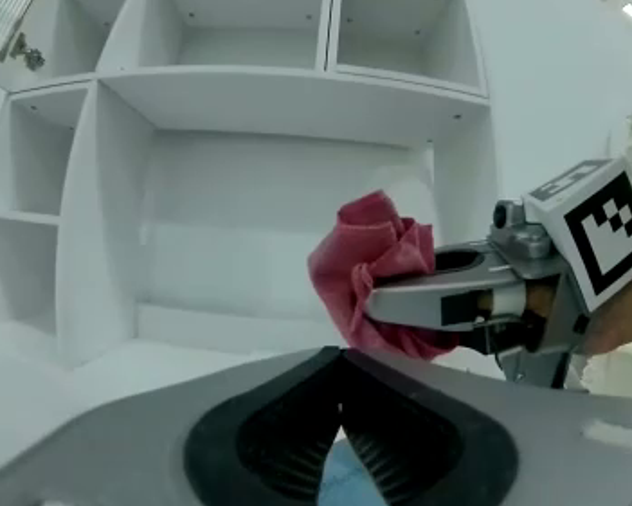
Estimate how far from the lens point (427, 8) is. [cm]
43.5
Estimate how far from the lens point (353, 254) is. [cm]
16.6
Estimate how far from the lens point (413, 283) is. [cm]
15.8
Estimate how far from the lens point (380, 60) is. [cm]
58.1
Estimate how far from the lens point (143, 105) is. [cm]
45.1
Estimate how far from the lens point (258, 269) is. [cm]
62.1
